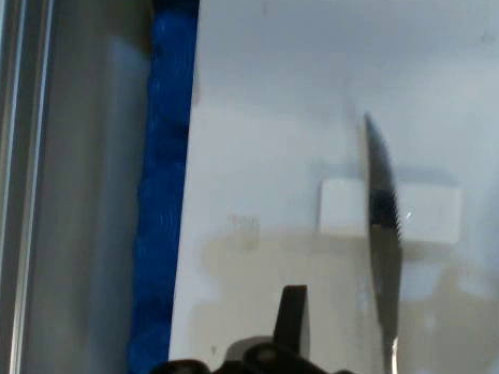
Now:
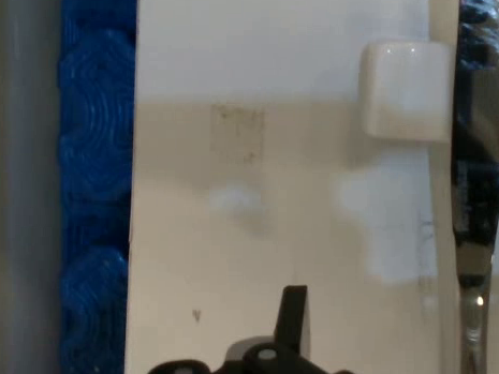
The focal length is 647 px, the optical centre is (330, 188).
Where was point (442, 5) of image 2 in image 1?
[366, 155]
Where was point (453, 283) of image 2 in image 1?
[377, 331]
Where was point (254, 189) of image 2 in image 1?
[252, 267]
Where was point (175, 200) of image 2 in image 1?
[203, 274]
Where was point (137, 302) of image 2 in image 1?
[176, 341]
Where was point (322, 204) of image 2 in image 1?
[294, 277]
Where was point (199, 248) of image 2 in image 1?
[216, 305]
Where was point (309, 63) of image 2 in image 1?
[287, 189]
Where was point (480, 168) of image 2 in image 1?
[383, 254]
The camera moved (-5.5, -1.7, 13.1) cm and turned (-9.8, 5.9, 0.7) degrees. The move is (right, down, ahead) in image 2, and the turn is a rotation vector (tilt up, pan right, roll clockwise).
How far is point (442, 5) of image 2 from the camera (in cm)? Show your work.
Same point in image 1: (366, 155)
Lens distortion: small
Corrected for the turn = (366, 155) rotated by (9.8, -5.9, -0.7) degrees = (298, 42)
Disparity in x = 298 − 442 = -144 px
Pixels from centre = 298 − 330 = -32 px
Depth = (focal length × move right − pixels from centre × move ahead) ÷ disparity = (647 × (-5.5) − (-32) × 13.1) ÷ (-144) = (-3558.5 − (-419.2)) ÷ (-144) = -3139.3 ÷ (-144) = 21.8 cm
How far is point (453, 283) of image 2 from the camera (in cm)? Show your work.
Same point in image 1: (377, 331)
Lens distortion: small
Corrected for the turn = (377, 331) rotated by (9.8, -5.9, -0.7) degrees = (311, 218)
Disparity in x = 311 − 453 = -142 px
Pixels from centre = 311 − 330 = -19 px
Depth = (focal length × move right − pixels from centre × move ahead) ÷ disparity = (647 × (-5.5) − (-19) × 13.1) ÷ (-142) = (-3558.5 − (-248.9)) ÷ (-142) = -3309.6 ÷ (-142) = 23.3 cm
